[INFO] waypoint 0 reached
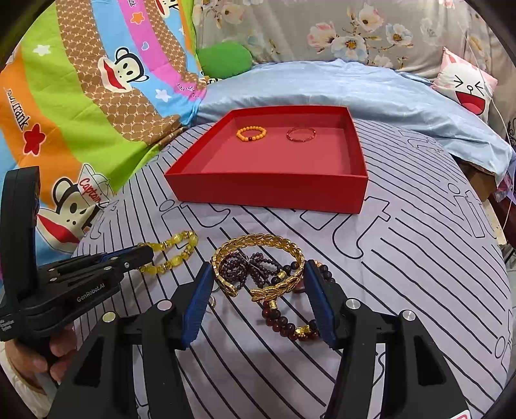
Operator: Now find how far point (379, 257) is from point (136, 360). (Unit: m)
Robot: 0.254
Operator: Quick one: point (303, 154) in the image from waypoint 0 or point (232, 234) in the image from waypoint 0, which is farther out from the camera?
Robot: point (303, 154) in the image from waypoint 0
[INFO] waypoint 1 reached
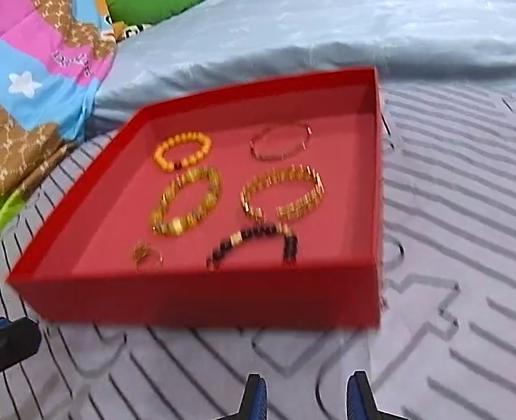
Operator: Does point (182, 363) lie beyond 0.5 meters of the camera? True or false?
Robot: False.
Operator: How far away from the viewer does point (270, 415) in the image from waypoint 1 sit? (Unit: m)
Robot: 0.167
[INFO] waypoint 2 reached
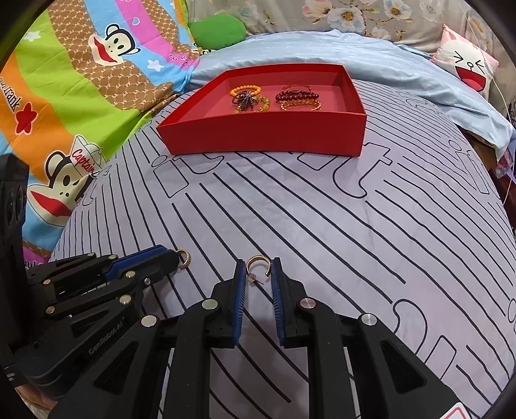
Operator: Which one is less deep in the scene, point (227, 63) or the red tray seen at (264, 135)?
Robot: red tray seen at (264, 135)
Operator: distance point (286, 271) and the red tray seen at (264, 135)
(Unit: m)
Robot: 0.134
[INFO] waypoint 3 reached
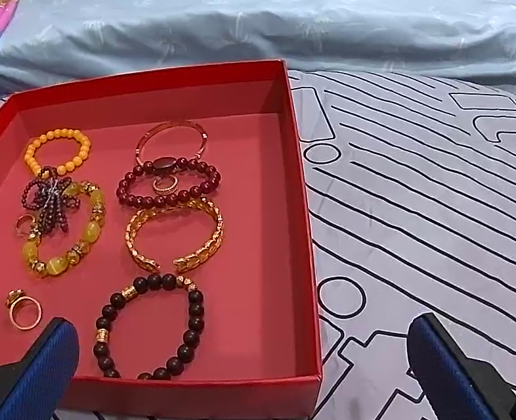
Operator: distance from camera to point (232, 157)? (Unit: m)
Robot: 0.288
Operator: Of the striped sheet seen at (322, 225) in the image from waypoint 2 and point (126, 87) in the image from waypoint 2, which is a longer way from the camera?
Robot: point (126, 87) in the image from waypoint 2
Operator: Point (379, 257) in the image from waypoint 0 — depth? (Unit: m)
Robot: 0.162
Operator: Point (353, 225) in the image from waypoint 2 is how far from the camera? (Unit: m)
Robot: 0.144
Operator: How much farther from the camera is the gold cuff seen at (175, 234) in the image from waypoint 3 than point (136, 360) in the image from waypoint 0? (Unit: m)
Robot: 0.114
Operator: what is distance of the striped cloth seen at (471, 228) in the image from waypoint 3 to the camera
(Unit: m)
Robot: 0.228
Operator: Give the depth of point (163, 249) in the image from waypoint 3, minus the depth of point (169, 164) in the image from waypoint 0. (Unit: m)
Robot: -0.128
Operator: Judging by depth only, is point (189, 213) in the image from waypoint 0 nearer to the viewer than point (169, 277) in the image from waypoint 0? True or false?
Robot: False.
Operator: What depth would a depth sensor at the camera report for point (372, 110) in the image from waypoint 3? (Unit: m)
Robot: 0.322
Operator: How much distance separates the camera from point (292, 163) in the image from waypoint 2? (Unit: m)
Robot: 0.195
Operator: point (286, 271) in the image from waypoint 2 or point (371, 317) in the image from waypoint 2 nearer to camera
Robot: point (371, 317) in the image from waypoint 2
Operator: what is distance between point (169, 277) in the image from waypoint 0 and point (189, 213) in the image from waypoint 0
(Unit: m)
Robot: 0.092
